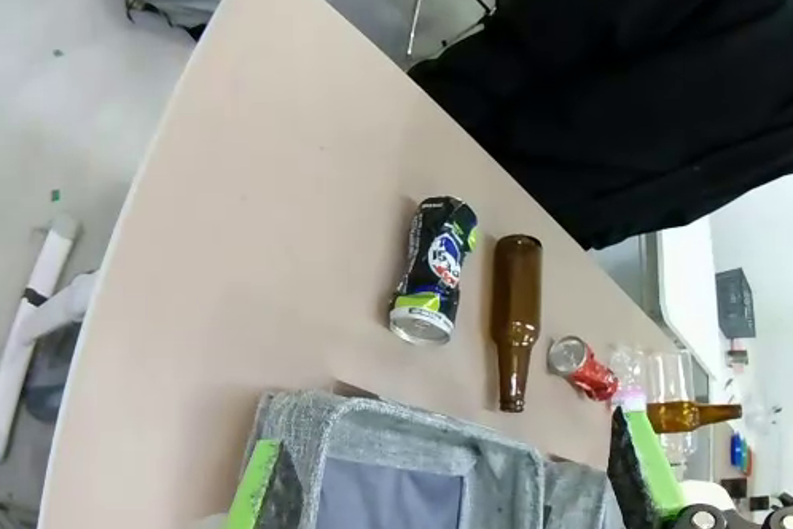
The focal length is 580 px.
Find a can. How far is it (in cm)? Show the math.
Position in the image: (445, 227)
Edge pixels: (416, 342), (451, 199)
Size in the image = sqrt((451 - 416)^2 + (342 - 199)^2) = 147 px
True size ≈ 13.5 cm
Distance = focal length * true size / size in the image = 580 * 13.5 / 147 = 53.3 cm
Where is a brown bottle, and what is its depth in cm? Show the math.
Position in the image: (518, 254)
Edge pixels: (513, 412), (518, 235)
Size in the image = sqrt((518 - 513)^2 + (412 - 235)^2) = 177 px
True size ≈ 19.3 cm
Distance = focal length * true size / size in the image = 580 * 19.3 / 177 = 63.2 cm
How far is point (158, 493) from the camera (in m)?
0.312
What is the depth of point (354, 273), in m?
0.480
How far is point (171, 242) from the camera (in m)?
0.352
